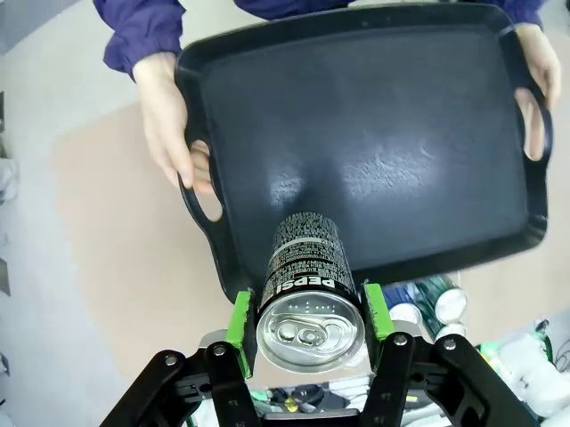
> Need depth of the spot at pixel (x=511, y=354) from the camera. (in mm) Just the number.
642
> From the camera's point of view, is the spot at pixel (x=165, y=126) more than 500 mm away? Answer yes or no.
No.
> Less than 1100 mm between the lens and the spot at pixel (x=521, y=288)? Answer yes or no.
Yes.
> Please give distance of the spot at pixel (x=287, y=132) from the spot at pixel (x=521, y=288). (in mm) Just the number.
562
> Can you tell if the spot at pixel (x=296, y=62) is closer to the camera than the spot at pixel (x=28, y=257)? Answer yes or no.
Yes.
> What's the as-the-crow-flies distance from the spot at pixel (x=28, y=257) to the spot at pixel (x=24, y=115) (mm)? Just the number.
942
> Give the 3D distance separating the spot at pixel (x=165, y=126) and the spot at pixel (x=511, y=354). (in mm) Just the number.
912
